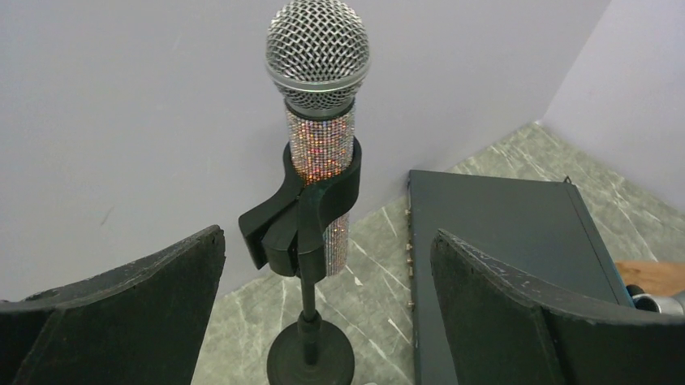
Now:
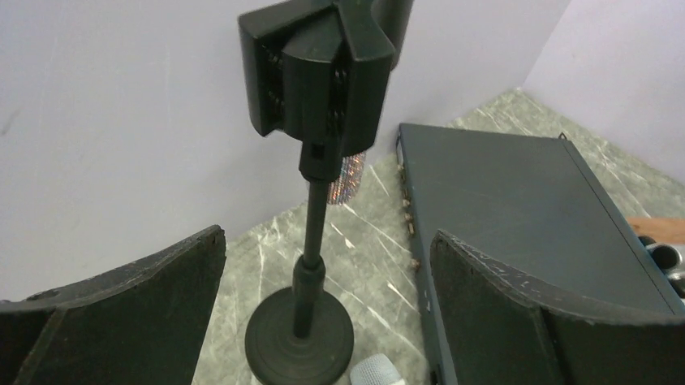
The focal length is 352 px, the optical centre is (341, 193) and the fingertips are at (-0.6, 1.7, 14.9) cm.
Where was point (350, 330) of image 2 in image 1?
[351, 359]
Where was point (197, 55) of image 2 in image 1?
[229, 154]
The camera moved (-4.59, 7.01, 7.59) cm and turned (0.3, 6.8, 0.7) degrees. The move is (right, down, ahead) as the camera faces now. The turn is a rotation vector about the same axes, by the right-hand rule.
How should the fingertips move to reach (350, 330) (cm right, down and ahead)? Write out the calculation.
Match in image 1: (351, 359)
Lens distortion: small
Corrected for the turn = (351, 359) rotated by (-0.3, -6.8, -0.7) degrees = (311, 362)
Shift in x = 311 − 350 = -39 px
Pixels from centre = 311 − 341 = -30 px
Depth = (focal length × move right − pixels from centre × move ahead) / shift = (352 × (-4.59) − (-30) × 7.59) / (-39) = (-1615.68 − (-227.7)) / (-39) = -1387.98 / (-39) = 35.6 cm
Right of the camera = (x − centre x) × depth / focal length = (350 − 341) × 35.6 / 352 = 0.9 cm
Down from the camera = (y − centre y) × depth / focal length = (330 − 193) × 35.6 / 352 = 13.9 cm
Offset = (right, down, depth) − fingertips = (0.9, 13.9, 35.6) − (-0.6, 1.7, 14.9) = (1.5, 12.2, 20.7) cm
Between the fingers? no
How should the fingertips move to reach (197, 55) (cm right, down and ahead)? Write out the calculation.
Match in image 1: (229, 154)
Lens distortion: small
Corrected for the turn = (229, 154) rotated by (-0.3, -6.8, -0.7) degrees = (181, 156)
Shift in y = 156 − 55 = 101 px
Pixels from centre = 156 − 193 = -37 px
Depth = (focal length × move down − pixels from centre × move ahead) / shift = (352 × 7.01 − (-37) × 7.59) / 101 = (2467.52 − (-280.83)) / 101 = 2748.35 / 101 = 27.2 cm
Right of the camera ≈ -11.2 cm
Down from the camera ≈ -10.8 cm
Offset = (right, down, depth) − fingertips = (-11.2, -10.8, 27.2) − (-0.6, 1.7, 14.9) = (-10.6, -12.5, 12.3) cm
Between the fingers? no
